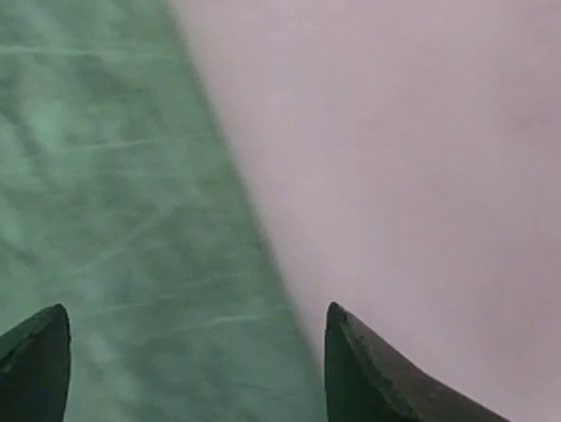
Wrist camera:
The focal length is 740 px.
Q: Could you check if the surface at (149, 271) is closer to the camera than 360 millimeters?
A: Yes
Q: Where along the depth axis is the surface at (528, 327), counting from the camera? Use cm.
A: 20.5 centimeters
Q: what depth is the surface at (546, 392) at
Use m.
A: 0.211 meters
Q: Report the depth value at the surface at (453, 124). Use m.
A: 0.186 meters
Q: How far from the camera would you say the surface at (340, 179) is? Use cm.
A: 18.4 centimeters
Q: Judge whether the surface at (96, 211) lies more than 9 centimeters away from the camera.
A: Yes
